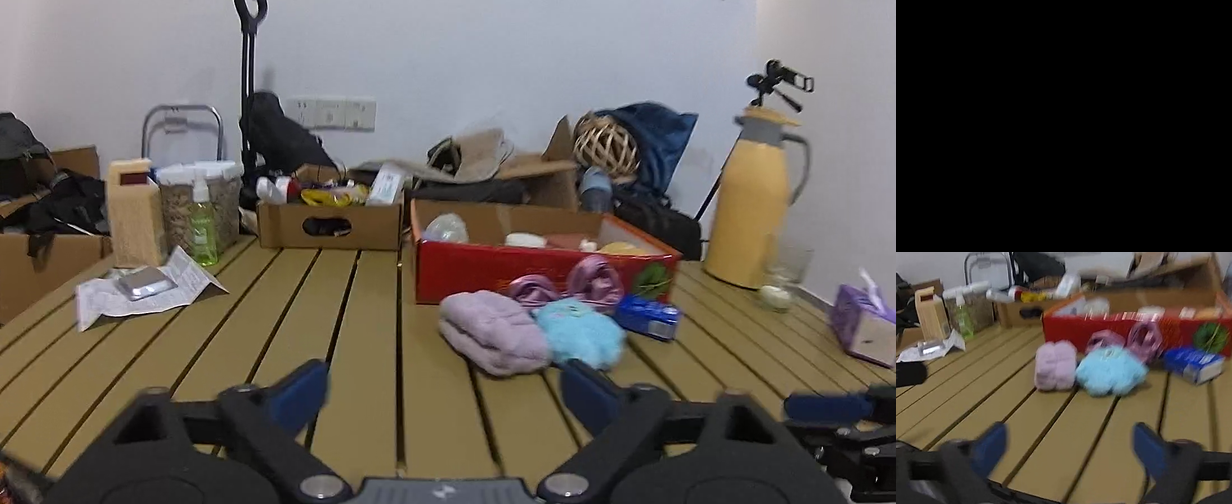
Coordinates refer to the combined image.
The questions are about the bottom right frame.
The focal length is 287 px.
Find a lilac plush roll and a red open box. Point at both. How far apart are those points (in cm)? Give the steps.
Lilac plush roll: at (1055, 365), depth ≈ 38.1 cm
Red open box: at (1103, 324), depth ≈ 45.1 cm
Gap in the image plane ≈ 9.7 cm
Depth gap = 45.1 - 38.1 = 7.0 cm
Straight-line distance = √(gap in the image plane² + depth gap²) = √(9.7² + 7.0²) = 12.0 cm
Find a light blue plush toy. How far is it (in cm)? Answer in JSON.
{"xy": [1110, 371], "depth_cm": 35.3}
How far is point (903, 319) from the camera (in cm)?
98.5
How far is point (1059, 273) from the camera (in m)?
1.050
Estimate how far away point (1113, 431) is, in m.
0.286
